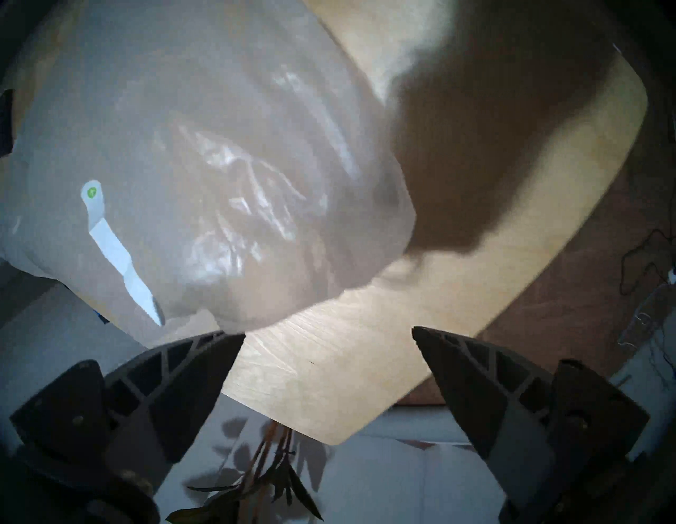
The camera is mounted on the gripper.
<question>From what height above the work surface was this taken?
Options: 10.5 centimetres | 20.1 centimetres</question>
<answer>20.1 centimetres</answer>
